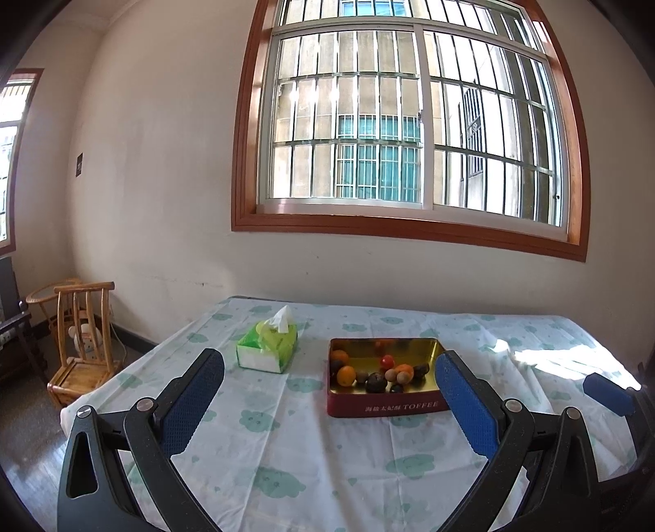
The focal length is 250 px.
What's the as-the-crow-flies distance from point (332, 207) to point (427, 223)?
Options: 100.3cm | 166.5cm | 60.5cm | 36.4cm
36.4cm
Tell me the distance between the camera and point (482, 370).
Options: 95.3cm | 20.6cm | 44.3cm
44.3cm
How much distance separates the camera from point (115, 287)?
Options: 25.5cm | 130.2cm | 44.0cm | 75.7cm
130.2cm
What's the z-distance of point (336, 172) from the camera?
Options: 490.3cm | 225.8cm | 104.0cm
104.0cm
am i right that point (427, 223) is further from camera than point (325, 90)
Options: Yes | No
No
Who is nearer to the camera, point (398, 440) or point (332, 207)?
Options: point (332, 207) | point (398, 440)
point (398, 440)
how far point (398, 440) from point (325, 90)
Options: 128.6cm | 66.3cm
128.6cm
